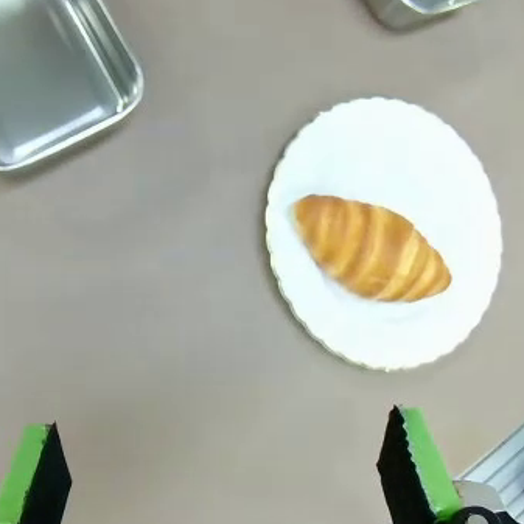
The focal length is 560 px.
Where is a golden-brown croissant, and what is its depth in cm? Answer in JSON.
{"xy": [363, 243], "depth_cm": 39.9}
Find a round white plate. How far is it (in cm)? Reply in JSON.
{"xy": [377, 150], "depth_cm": 43.8}
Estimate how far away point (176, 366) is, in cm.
41.4
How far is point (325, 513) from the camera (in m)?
0.431
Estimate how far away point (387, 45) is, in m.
0.456
